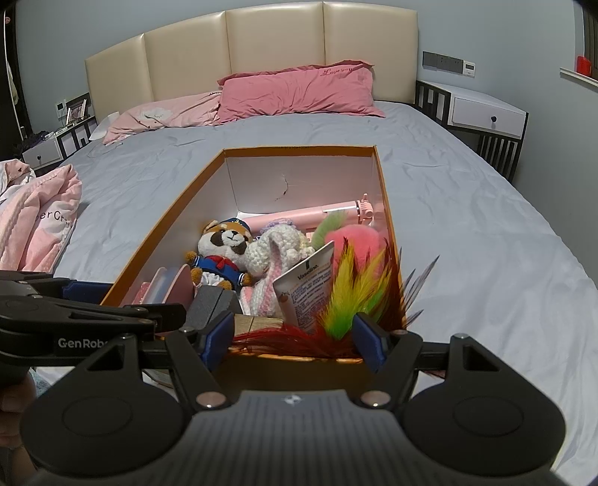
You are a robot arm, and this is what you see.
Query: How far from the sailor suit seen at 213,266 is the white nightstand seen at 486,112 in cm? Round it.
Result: 125 centimeters
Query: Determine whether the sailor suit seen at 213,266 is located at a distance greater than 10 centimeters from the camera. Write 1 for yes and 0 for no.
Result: 1
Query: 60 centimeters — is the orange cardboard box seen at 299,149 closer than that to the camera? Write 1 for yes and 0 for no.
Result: 1
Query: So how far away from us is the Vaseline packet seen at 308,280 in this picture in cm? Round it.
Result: 22 centimeters
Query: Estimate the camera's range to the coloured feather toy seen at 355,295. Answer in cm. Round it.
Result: 22 centimeters
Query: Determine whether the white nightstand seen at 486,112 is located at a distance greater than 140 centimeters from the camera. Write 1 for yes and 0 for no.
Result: 0
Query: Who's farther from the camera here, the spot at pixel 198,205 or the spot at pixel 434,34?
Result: The spot at pixel 434,34
